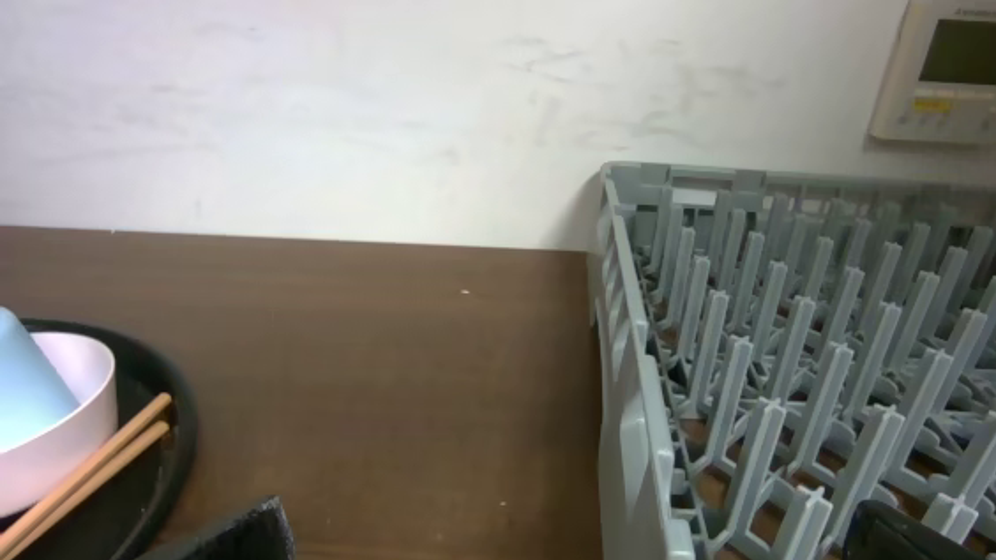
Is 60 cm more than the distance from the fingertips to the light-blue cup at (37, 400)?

Yep

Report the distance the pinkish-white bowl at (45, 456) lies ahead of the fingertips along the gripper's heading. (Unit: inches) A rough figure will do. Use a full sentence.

The axial distance from the jaws to the pinkish-white bowl at (45, 456) is 6 in.

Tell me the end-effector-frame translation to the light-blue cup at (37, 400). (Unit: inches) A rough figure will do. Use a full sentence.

In the end effector's frame, the offset from the fingertips to the light-blue cup at (37, 400) is 11 in left, 4 in down and 7 in forward.

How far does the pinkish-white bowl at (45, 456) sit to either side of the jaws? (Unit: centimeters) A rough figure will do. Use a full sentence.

To be in line with the pinkish-white bowl at (45, 456), the fingertips should slide 25 cm left.

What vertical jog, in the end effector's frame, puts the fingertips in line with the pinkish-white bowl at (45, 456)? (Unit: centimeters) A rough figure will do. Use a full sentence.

The gripper's vertical error to the pinkish-white bowl at (45, 456), expressed in its own frame, is 11 cm down.

